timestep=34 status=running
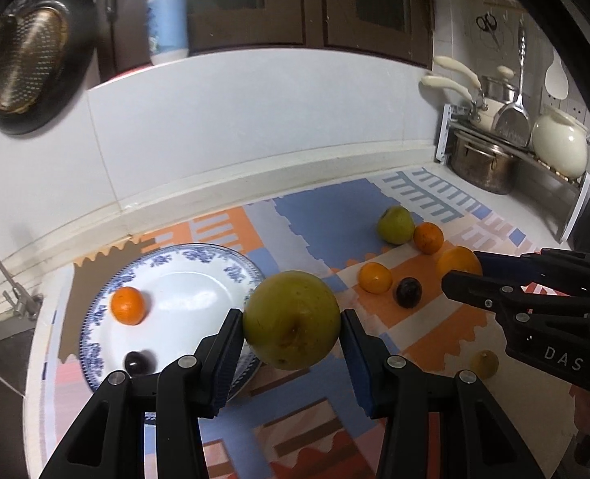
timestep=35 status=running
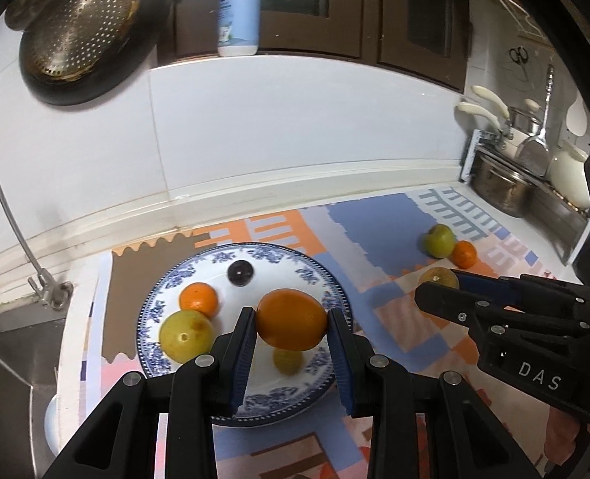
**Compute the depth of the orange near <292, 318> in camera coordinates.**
10.9 centimetres

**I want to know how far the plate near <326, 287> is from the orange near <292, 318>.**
15.6 centimetres

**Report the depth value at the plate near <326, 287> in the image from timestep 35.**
26.0 centimetres

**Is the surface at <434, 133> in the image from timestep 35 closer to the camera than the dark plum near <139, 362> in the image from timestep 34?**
No

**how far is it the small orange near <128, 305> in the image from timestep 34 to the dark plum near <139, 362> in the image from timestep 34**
6.2 centimetres

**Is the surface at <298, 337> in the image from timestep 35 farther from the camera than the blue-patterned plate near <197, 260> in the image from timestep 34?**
No

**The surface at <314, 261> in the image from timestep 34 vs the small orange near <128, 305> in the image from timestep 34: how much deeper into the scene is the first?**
8.7 centimetres

